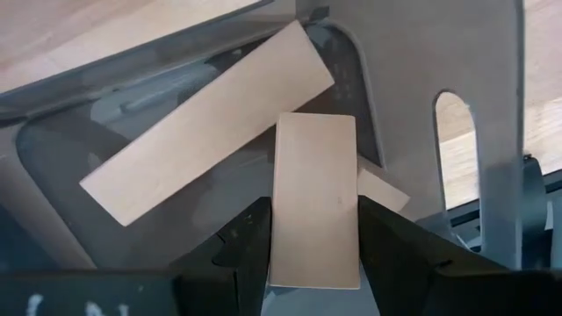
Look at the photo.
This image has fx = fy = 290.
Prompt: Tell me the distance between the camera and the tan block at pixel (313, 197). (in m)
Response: 0.098 m.

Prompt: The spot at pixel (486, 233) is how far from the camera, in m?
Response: 0.179 m.

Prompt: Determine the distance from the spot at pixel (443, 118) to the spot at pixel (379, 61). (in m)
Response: 0.049 m.

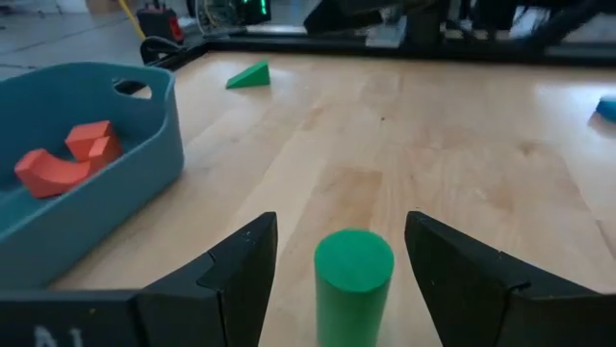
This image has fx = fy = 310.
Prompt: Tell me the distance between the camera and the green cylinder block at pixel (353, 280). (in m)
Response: 0.110 m.

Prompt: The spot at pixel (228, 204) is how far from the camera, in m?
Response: 0.231 m.

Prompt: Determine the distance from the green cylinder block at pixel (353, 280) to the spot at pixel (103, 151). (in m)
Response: 0.228 m.

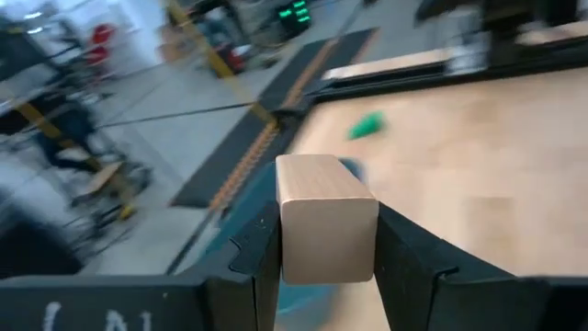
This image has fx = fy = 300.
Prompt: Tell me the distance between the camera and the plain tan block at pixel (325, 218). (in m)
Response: 0.089 m.

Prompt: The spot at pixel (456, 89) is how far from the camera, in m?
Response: 0.532 m.

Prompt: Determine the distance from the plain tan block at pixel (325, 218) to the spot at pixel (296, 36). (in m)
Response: 4.793 m.

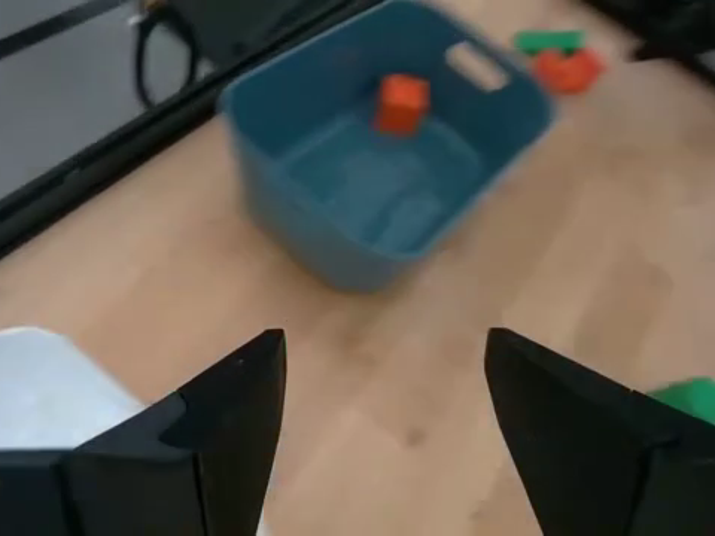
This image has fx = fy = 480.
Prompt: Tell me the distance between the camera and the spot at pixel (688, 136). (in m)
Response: 0.484 m.

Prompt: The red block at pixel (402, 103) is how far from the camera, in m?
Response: 0.362 m.

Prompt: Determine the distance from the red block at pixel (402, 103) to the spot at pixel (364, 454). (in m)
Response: 0.247 m.

